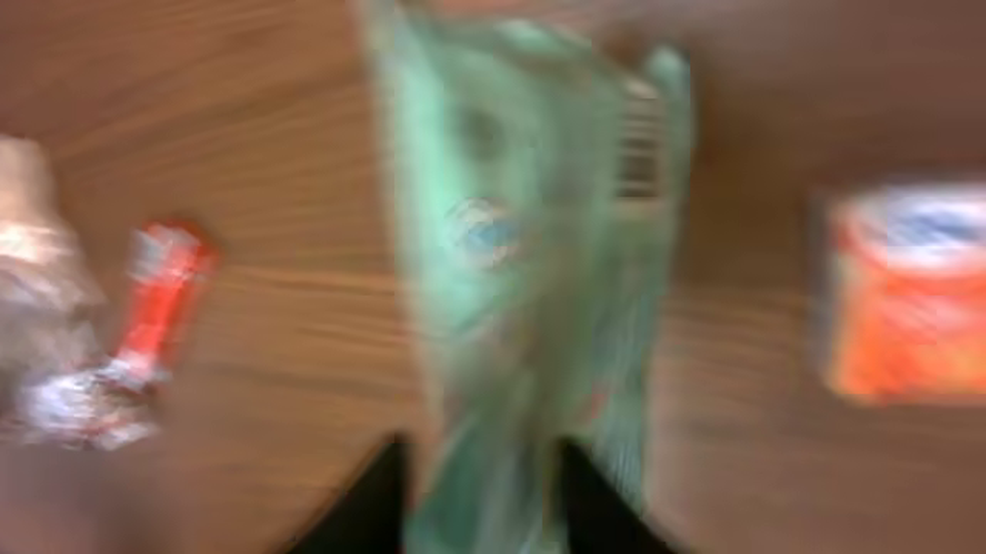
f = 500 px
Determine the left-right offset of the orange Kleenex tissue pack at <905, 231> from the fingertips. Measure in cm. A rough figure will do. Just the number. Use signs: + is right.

13

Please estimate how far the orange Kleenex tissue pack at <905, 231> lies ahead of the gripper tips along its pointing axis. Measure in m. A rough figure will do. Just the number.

0.08

